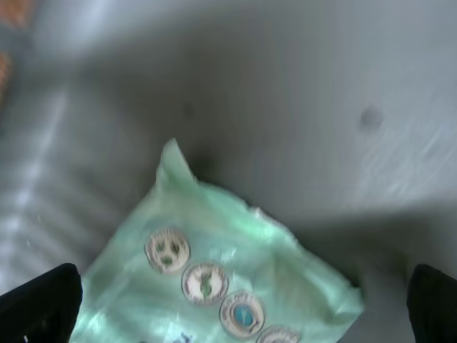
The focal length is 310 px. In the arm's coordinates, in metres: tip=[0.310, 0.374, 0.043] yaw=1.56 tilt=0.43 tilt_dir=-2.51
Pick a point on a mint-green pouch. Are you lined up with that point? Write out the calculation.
Mint-green pouch: pixel (204, 275)
Where the gripper would land: (242, 274)
Offset right in the picture ≈ -0.012 m
Offset up in the picture ≈ -0.001 m
Picture right, in the arm's axes = (cos(yaw), sin(yaw)) = (cos(1.56), sin(1.56)) = (0.011, 1.000)
Picture up, in the arm's axes = (-sin(yaw), cos(yaw)) = (-1.000, 0.011)
Move = offset right * picture right + offset up * picture up = -0.012 * (0.011, 1.000) + (-0.001) * (-1.000, 0.011) = (0.001, -0.012) m
Target = tip + move = (0.310, 0.374) + (0.001, -0.012) = (0.311, 0.362) m
Distance to move = sqrt(0.001^2 + (-0.012)^2) = 0.012 m
Lined up (within 0.02 m)? 0.012 < 0.02, so yes
